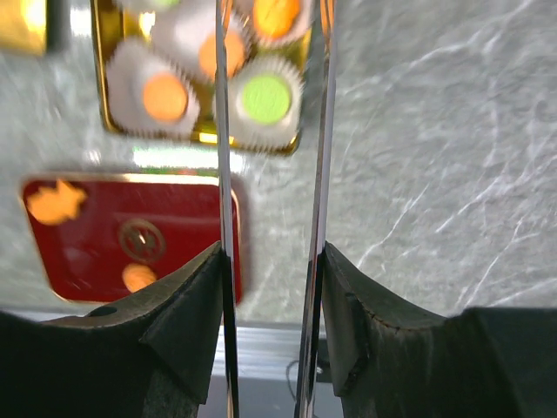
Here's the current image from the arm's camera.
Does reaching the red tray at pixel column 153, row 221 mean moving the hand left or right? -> left
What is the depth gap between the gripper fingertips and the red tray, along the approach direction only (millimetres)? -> 151 mm
